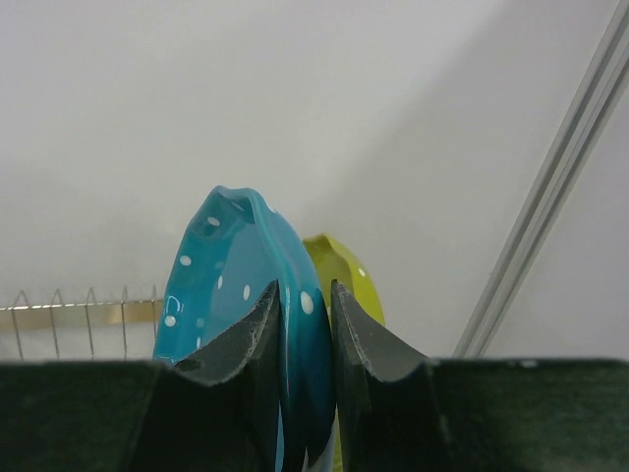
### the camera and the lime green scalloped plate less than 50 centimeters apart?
Yes

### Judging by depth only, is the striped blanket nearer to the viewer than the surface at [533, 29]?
There isn't a striped blanket in this view.

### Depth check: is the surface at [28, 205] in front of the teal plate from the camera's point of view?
No

